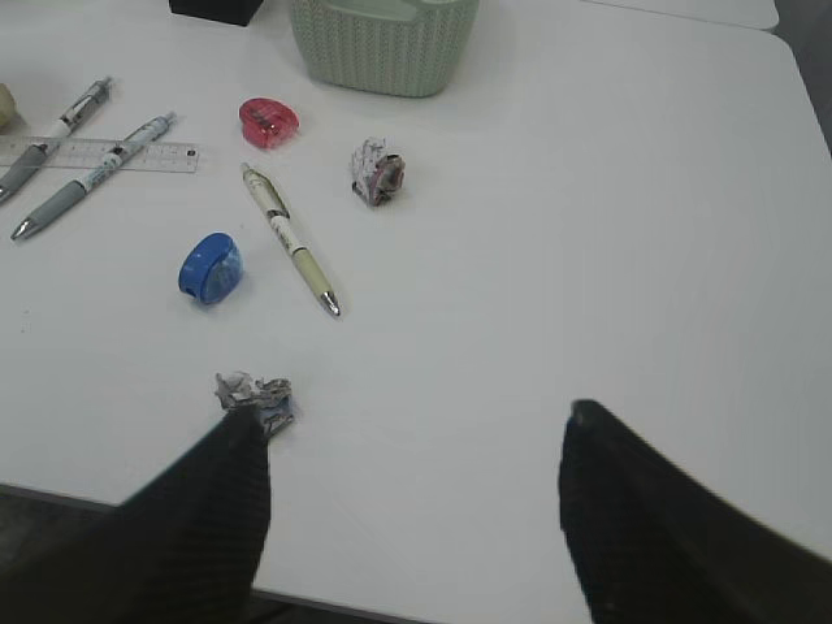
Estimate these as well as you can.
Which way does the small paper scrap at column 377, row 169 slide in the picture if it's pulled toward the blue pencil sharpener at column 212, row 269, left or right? left
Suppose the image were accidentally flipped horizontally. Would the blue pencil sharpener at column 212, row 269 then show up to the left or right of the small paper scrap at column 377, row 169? right
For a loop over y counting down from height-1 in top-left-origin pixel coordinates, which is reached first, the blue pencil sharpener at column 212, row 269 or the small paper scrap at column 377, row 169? the blue pencil sharpener
